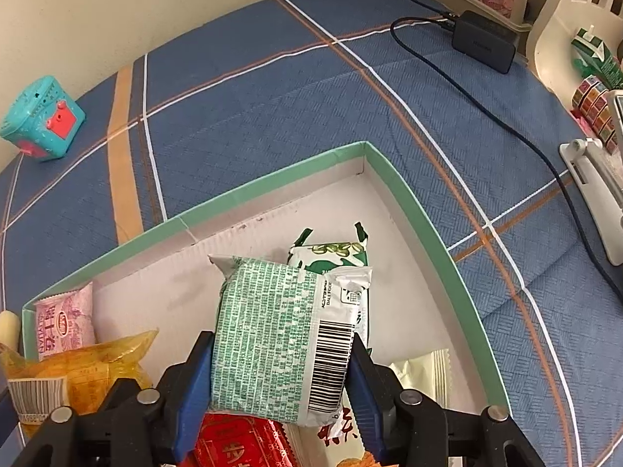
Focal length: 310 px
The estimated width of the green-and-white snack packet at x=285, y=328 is 4.9 centimetres.
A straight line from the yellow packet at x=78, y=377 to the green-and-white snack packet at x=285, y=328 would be 9.9 centimetres long.
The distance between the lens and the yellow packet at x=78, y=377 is 11.0 centimetres.
